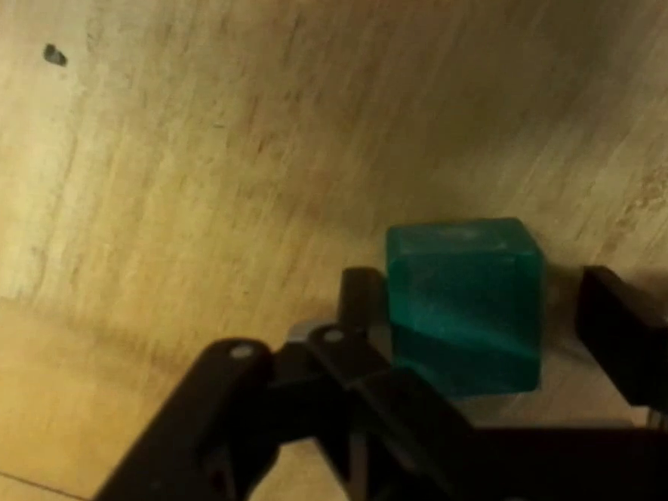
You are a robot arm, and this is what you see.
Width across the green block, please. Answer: 4.0 centimeters
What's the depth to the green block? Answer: 14.2 centimeters
